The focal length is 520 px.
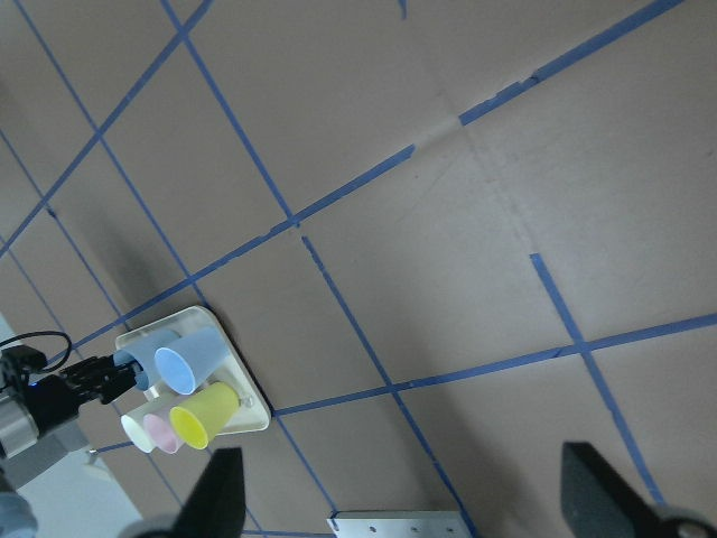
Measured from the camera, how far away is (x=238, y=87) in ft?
1.862

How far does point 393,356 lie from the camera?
2.026ft

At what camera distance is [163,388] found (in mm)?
931

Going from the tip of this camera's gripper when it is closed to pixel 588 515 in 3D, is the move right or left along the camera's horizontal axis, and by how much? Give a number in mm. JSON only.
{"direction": "right", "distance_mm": 45}

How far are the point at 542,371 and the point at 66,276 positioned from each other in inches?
33.28

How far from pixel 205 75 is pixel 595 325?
48.6 centimetres

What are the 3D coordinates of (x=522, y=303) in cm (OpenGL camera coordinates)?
(15.3, -3.6, -50.2)

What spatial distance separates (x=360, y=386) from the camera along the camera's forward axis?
2.195 feet

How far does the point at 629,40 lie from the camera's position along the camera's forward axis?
1.219ft

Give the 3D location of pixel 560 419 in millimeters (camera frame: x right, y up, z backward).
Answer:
(203, -159, -536)

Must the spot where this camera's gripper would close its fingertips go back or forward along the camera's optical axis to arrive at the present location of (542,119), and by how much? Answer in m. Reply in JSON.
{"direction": "forward", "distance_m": 0.264}

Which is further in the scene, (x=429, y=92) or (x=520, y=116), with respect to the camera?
(x=429, y=92)

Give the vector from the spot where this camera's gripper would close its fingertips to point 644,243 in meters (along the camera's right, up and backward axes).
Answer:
(0.218, 0.078, -0.264)

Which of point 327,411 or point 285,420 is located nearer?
point 327,411

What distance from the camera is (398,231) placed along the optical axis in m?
0.540

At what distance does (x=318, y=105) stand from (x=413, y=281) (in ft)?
0.681

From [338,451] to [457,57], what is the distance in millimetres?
555

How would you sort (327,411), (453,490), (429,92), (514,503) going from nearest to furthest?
(429,92), (514,503), (453,490), (327,411)

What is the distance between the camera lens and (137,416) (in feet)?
2.851

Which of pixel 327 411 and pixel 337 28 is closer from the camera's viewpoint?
pixel 337 28

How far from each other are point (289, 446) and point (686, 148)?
0.670 m

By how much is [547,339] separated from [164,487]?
0.963m

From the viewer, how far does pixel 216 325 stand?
2.505 feet

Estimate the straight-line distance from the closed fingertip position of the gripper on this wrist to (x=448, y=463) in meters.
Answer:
0.530

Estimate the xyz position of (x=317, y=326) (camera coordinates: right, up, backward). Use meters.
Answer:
(-0.060, -0.078, -0.663)

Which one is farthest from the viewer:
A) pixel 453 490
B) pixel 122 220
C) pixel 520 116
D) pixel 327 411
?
pixel 122 220

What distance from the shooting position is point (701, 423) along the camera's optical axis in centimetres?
46.1
